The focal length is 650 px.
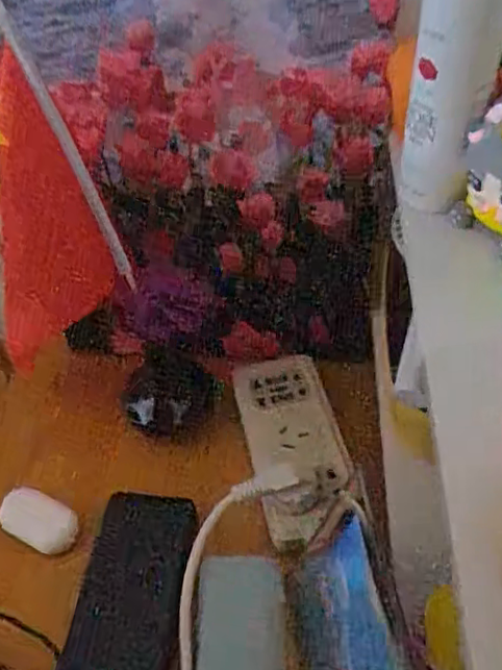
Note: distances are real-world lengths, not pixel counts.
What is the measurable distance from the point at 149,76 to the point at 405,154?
0.19 meters

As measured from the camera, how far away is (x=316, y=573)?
487 millimetres

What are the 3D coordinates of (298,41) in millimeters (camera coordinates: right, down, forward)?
(35, -217, 474)

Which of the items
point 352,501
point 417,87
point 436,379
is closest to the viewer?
point 417,87

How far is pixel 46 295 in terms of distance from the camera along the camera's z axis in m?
0.65

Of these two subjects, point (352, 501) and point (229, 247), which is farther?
point (229, 247)

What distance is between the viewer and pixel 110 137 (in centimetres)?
50.4

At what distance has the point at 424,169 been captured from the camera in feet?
1.38

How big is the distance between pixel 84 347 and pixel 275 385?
22.2 centimetres

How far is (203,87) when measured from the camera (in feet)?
1.57

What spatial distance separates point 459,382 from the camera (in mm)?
538

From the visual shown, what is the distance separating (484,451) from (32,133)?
0.45m

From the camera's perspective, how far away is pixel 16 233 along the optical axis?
0.59 metres

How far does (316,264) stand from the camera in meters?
0.56

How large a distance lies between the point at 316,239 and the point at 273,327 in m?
0.11

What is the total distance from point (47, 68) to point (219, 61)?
0.430 ft

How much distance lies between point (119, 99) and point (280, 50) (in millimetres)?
125

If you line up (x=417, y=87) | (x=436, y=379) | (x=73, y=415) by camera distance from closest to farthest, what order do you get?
(x=417, y=87), (x=436, y=379), (x=73, y=415)

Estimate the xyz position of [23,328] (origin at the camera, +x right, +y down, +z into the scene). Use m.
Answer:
(-0.246, -0.007, 0.697)

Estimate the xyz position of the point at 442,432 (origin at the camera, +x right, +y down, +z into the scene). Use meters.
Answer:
(0.164, 0.084, 0.568)

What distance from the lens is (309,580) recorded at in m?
0.49

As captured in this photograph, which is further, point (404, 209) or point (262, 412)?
point (262, 412)

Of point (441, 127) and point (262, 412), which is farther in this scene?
point (262, 412)
